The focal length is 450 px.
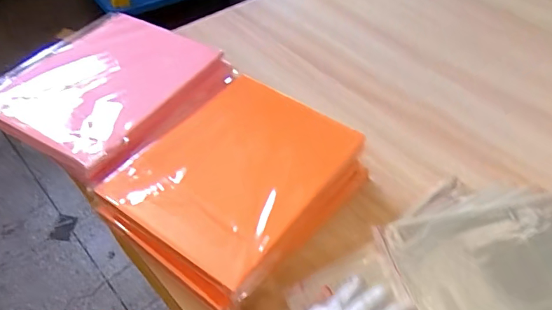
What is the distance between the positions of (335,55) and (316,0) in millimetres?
117

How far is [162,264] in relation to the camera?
510 millimetres

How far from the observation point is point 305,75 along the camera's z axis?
2.890 ft

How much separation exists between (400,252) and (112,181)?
1.207ft

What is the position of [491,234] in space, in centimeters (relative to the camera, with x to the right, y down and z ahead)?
(28.3, 10.6, 61.5)

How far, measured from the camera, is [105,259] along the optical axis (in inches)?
54.34

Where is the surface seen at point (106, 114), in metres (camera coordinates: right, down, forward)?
(-0.229, -0.055, 0.597)

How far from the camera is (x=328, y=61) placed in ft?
2.869

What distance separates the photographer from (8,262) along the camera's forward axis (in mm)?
1330

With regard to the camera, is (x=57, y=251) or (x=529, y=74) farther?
(x=57, y=251)

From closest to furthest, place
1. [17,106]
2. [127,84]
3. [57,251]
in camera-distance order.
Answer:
[17,106] < [127,84] < [57,251]

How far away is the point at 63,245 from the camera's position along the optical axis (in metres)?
1.385

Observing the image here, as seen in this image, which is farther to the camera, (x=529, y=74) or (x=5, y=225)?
(x=5, y=225)

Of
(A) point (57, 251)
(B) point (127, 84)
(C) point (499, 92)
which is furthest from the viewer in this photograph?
(A) point (57, 251)

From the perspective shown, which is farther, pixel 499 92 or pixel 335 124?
pixel 499 92

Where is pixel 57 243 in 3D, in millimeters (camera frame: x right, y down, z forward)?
(-704, 285, 1385)

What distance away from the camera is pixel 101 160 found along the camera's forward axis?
0.529 m

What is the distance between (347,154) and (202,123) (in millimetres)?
201

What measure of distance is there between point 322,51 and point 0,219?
117.7cm

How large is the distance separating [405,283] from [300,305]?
134 mm

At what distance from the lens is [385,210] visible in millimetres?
671

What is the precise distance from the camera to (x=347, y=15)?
88.1 cm

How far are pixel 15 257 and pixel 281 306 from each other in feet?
3.843
